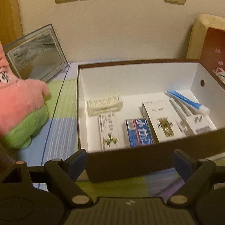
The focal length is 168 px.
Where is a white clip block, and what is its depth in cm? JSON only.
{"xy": [104, 105], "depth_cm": 39.7}
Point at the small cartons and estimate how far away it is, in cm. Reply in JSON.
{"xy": [139, 131], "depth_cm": 36.1}
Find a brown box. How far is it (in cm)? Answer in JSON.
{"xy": [157, 159], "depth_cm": 27.6}
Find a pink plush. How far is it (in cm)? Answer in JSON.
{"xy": [11, 94], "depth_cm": 27.1}
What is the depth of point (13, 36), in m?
0.408
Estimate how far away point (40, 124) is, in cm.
35.4
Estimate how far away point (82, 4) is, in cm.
46.9
